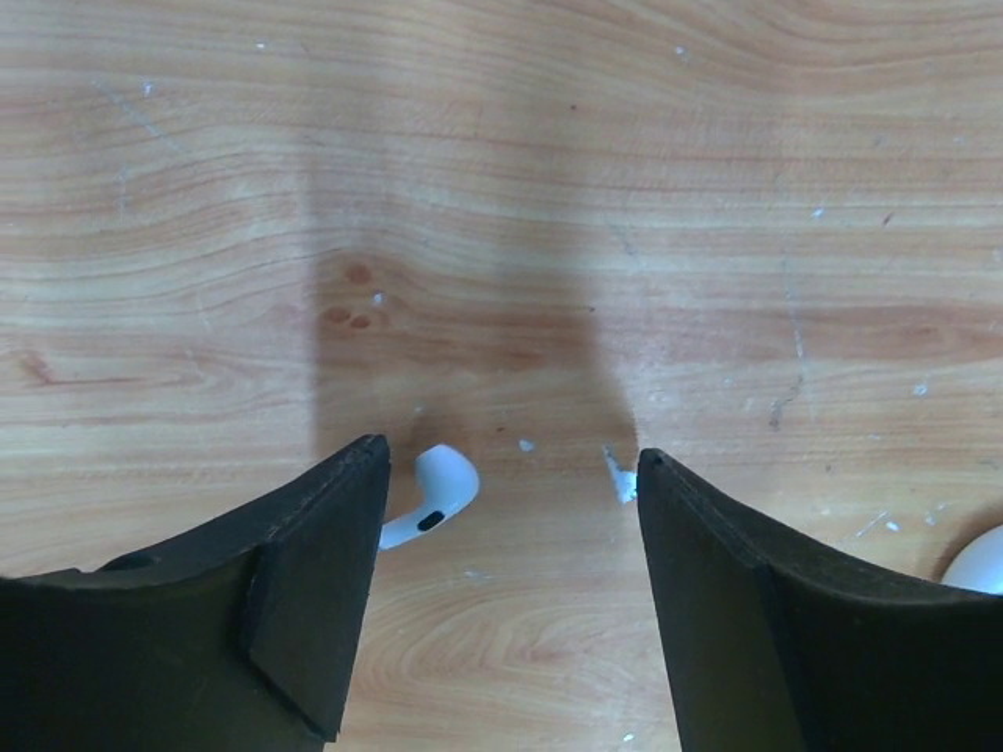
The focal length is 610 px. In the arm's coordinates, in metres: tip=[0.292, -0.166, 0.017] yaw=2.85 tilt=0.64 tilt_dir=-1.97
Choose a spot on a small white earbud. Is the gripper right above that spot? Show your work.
Small white earbud: pixel (447, 477)
Where the gripper would land: (506, 449)
Error right in the picture ~ -0.015 m
Error up in the picture ~ -0.006 m
Picture right, in the arm's axes = (cos(yaw), sin(yaw)) = (cos(2.85), sin(2.85)) = (-0.958, 0.287)
Picture up, in the arm's axes = (-sin(yaw), cos(yaw)) = (-0.287, -0.958)
Move = error right * picture right + error up * picture up = -0.015 * (-0.958, 0.287) + (-0.006) * (-0.287, -0.958) = (0.016, 0.001) m
New position = tip + move = (0.292, -0.166) + (0.016, 0.001) = (0.308, -0.165) m
Distance to move = sqrt(0.016**2 + 0.001**2) = 0.016 m
Lined up (within 0.02 m)? 0.016 < 0.02, so yes
